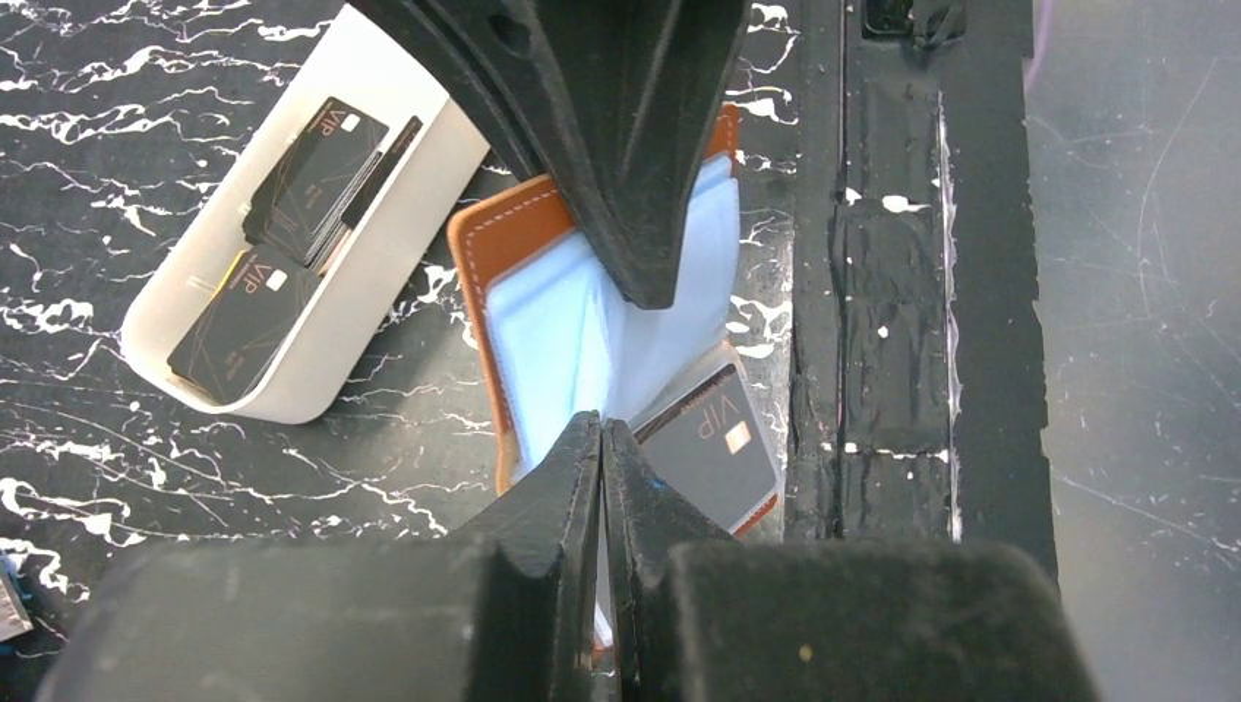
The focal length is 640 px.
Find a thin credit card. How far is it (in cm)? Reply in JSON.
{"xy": [294, 201], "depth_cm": 39.7}
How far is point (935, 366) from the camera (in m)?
0.39
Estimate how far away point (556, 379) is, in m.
0.16
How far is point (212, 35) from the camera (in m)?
0.51
